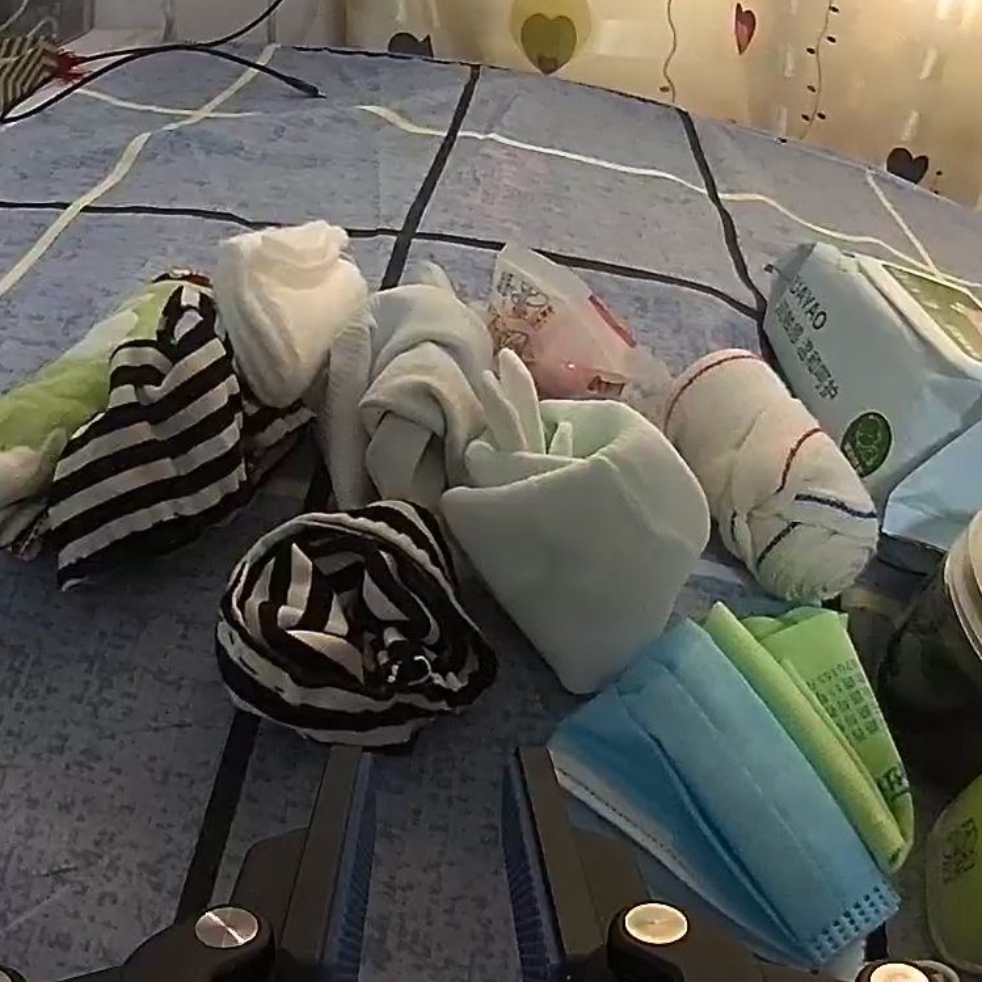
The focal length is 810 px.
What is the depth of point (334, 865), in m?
0.09
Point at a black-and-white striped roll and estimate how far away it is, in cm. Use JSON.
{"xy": [344, 629], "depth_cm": 18.0}
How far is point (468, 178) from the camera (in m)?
0.39
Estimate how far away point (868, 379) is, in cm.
24.7
